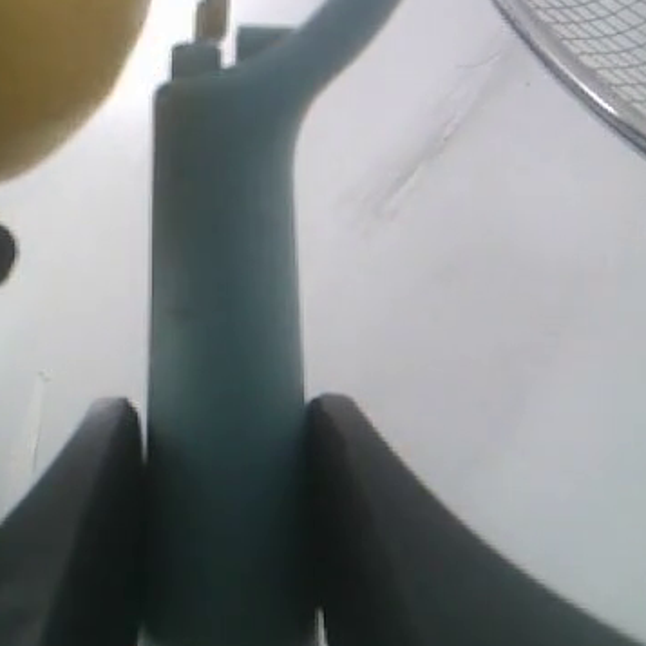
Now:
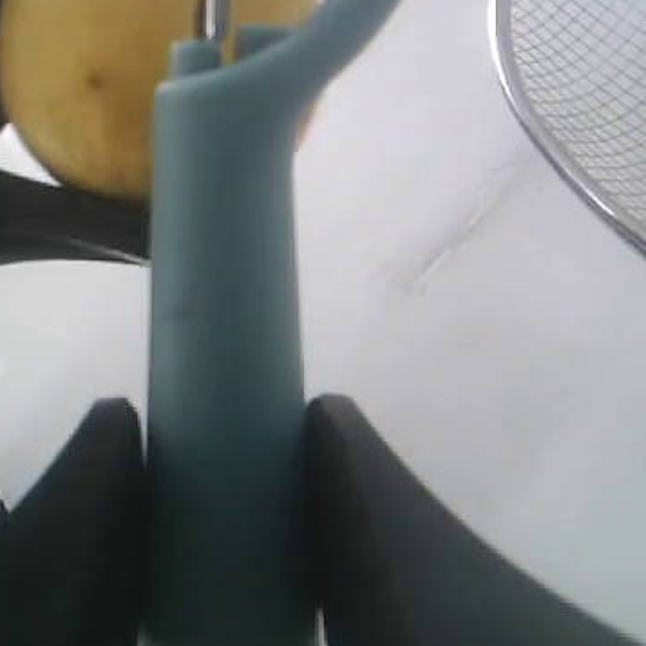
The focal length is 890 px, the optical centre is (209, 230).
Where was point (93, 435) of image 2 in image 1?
on the gripper
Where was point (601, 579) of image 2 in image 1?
[618, 551]
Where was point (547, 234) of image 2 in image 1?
[538, 139]
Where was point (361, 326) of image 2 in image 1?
[329, 262]
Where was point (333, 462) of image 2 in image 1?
on the gripper
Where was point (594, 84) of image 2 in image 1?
out of view
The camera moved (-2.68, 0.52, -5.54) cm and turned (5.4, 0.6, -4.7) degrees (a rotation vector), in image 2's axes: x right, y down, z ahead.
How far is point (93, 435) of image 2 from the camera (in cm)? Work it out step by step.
Same point in image 1: it moves with the camera, so can't triangulate
Depth ≈ 10.6 cm
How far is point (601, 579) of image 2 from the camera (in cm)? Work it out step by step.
Same point in image 1: (618, 551)
Lens distortion: small
With the camera's turn undone = (618, 551) rotated by (-5.4, -0.6, 4.7) degrees = (591, 681)
Shift in y = 681 - 579 = 102 px
Pixels from centre = 681 - 230 = 451 px
Depth = (focal length * move down - pixels from centre * move ahead) / shift = (890 * 0.52 - 451 * (-5.54)) / 102 = (462.8 - (-2498.54)) / 102 = 2961.34 / 102 = 29.0 cm
